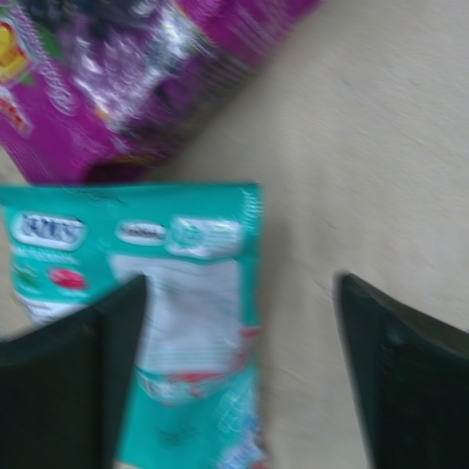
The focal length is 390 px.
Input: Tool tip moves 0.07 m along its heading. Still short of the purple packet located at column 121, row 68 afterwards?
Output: no
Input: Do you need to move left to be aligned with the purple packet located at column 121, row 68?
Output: yes
